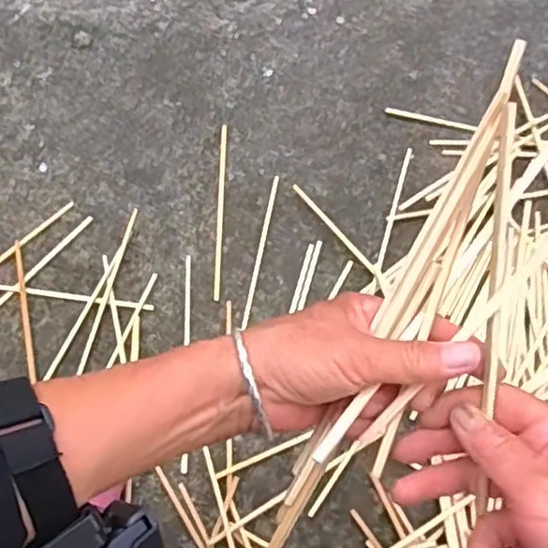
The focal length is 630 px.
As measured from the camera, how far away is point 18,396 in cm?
27.6

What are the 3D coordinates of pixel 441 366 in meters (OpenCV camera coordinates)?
(0.081, 0.045, 0.310)

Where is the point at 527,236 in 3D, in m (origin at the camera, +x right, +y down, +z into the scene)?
(0.299, -0.044, 0.771)

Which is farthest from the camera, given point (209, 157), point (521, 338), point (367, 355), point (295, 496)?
point (209, 157)

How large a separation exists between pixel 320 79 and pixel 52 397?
67.3 centimetres

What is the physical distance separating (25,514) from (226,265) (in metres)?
0.521

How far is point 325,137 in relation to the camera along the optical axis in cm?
82.6

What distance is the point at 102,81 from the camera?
83.5 cm

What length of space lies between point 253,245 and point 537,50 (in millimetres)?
471

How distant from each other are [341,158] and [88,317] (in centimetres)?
37.1

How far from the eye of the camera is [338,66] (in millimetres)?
858

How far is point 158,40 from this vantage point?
0.862m

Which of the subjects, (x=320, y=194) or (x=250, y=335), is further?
(x=320, y=194)

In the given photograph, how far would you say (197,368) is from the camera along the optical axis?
30.8 centimetres

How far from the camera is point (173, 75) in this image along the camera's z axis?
2.779 ft

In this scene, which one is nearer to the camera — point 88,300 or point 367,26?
point 88,300

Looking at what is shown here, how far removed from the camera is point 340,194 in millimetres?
800

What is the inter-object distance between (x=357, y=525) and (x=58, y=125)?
60.8 cm

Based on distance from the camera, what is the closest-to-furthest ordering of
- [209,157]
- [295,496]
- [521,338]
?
[295,496] → [521,338] → [209,157]

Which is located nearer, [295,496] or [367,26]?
[295,496]

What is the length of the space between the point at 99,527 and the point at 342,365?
0.442 feet

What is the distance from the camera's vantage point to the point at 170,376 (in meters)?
0.304

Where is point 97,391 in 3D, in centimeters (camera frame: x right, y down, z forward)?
(-8.2, 5.5, 28.9)
